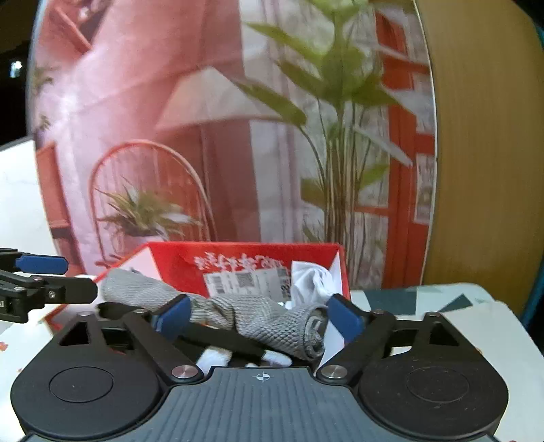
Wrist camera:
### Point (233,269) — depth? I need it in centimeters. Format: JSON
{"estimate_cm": 37.0}

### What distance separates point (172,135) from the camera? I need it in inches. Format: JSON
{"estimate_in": 20.7}

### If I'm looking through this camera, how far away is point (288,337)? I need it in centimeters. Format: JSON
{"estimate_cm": 20.1}

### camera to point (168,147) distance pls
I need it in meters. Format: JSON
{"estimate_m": 0.539}

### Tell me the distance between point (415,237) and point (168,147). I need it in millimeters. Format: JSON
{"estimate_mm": 596}

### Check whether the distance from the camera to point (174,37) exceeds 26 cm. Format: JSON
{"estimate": true}

